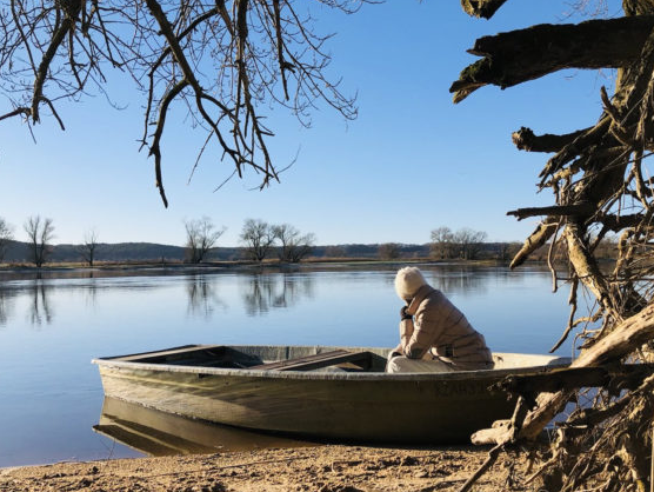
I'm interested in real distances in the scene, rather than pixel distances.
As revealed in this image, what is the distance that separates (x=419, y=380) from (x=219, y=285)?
1794 inches

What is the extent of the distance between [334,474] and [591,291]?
11.3 feet

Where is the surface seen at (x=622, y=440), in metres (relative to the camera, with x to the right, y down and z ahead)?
(1.33, 0.88, 2.84)

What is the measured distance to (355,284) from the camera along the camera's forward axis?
4804 centimetres

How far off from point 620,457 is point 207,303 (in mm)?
32224

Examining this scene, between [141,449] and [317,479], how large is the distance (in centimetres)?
416

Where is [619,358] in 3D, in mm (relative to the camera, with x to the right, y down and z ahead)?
(1326, 511, 2873)

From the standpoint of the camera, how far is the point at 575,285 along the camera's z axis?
3.60m

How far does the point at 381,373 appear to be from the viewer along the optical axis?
24.3 feet

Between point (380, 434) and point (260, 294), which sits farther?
point (260, 294)

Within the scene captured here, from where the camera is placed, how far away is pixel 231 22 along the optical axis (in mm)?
4254

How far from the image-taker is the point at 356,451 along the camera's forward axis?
7.37 metres

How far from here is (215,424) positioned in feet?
30.7

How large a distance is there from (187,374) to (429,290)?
402cm

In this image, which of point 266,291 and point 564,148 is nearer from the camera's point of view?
point 564,148

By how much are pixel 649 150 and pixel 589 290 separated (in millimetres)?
873

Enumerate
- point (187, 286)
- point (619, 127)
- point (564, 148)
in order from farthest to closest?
1. point (187, 286)
2. point (564, 148)
3. point (619, 127)

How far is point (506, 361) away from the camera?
924 cm

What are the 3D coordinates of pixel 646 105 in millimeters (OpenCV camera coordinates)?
(1367, -601, 2743)

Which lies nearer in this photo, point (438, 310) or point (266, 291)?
point (438, 310)

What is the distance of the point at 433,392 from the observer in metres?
7.37

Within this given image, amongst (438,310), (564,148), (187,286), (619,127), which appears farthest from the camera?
(187,286)

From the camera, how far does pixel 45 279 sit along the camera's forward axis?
6649 centimetres
